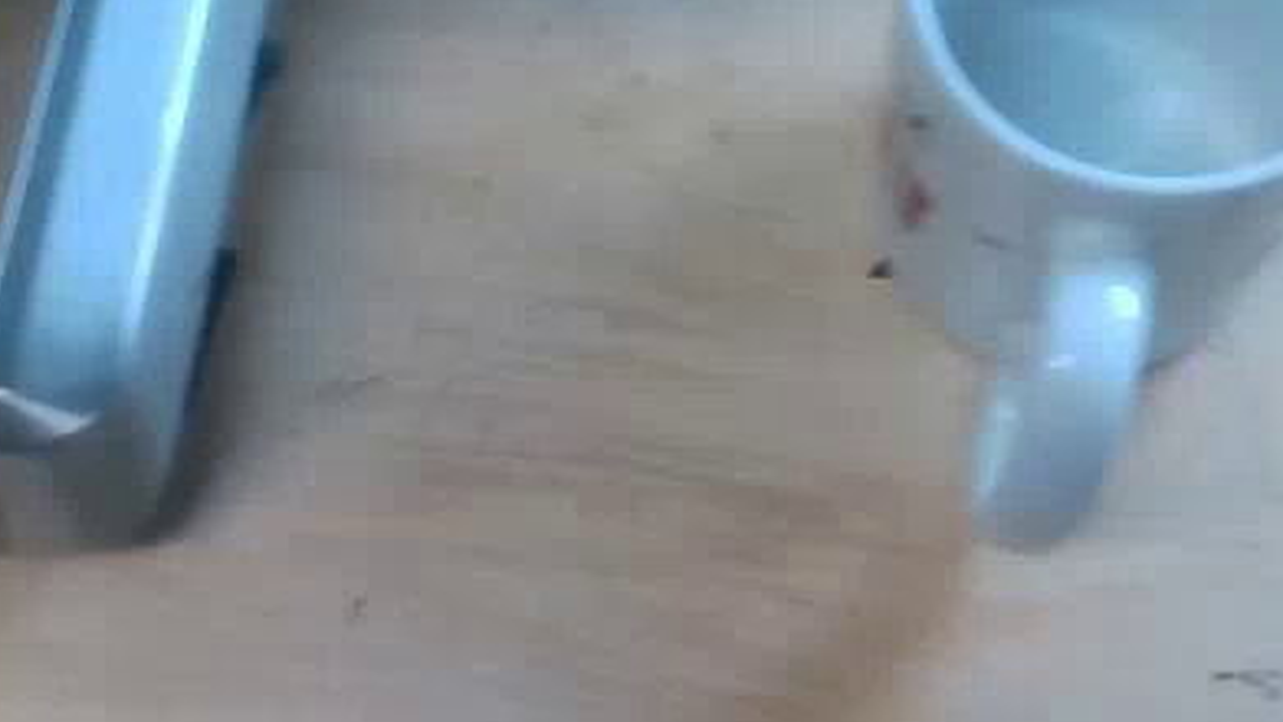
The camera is 37.7cm above the table.
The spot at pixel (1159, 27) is 2.1cm above the table.
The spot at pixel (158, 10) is 5.4cm above the table.
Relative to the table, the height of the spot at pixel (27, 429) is 5.2cm.
